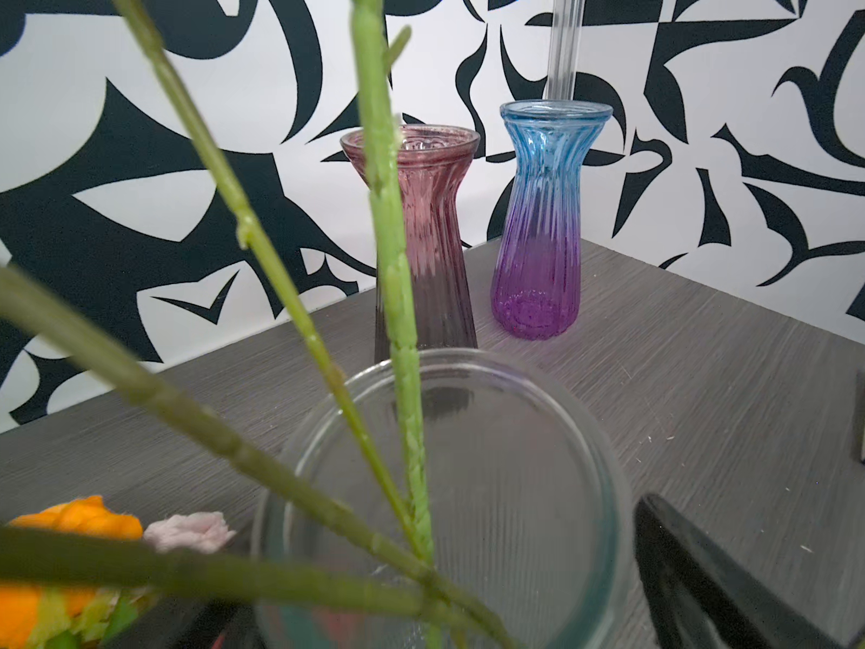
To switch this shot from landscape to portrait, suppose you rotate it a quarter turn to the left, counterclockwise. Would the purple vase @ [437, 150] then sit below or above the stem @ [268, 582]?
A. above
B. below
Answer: A
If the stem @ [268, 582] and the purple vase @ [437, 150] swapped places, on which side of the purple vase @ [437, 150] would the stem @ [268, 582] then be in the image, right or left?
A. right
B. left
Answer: A
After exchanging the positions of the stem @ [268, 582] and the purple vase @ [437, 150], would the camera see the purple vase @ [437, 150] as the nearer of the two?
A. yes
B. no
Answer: A
